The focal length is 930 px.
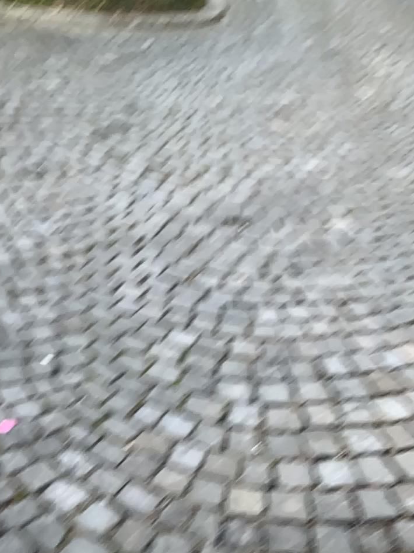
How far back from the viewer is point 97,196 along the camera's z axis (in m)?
3.40

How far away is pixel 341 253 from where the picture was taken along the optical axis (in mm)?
3172

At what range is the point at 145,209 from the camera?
3.35 meters

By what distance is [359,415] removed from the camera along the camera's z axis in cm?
240

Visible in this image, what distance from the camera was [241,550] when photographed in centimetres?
200

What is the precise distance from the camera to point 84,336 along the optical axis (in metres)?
2.62

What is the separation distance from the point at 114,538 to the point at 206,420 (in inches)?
17.8

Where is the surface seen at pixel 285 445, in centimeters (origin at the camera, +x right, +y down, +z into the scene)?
(19, 41, 229)

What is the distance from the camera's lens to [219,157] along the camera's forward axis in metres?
3.85

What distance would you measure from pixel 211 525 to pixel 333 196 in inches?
71.9

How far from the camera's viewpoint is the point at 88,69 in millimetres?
4528

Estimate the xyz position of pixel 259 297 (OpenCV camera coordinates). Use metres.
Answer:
(0.16, 0.06, 2.87)

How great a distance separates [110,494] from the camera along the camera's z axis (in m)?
2.11

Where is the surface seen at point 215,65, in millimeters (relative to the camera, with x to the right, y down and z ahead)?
(44, -1103, 4840)
